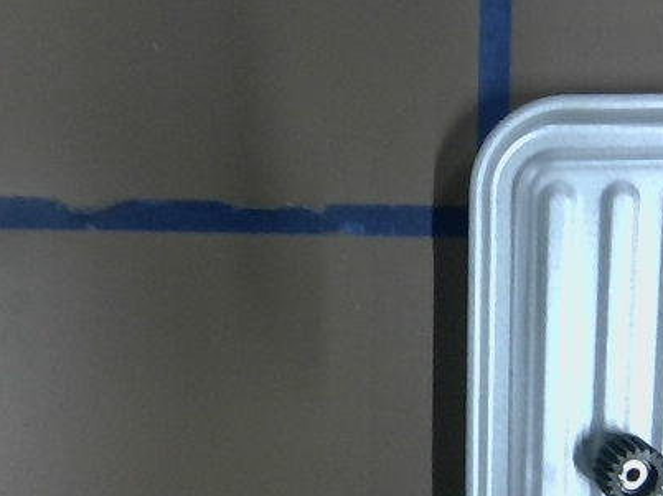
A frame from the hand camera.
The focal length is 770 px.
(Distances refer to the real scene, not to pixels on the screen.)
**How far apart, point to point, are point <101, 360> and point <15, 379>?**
1.1 inches

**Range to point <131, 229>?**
9.6 inches

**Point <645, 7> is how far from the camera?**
9.2 inches

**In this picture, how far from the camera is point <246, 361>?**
9.8 inches

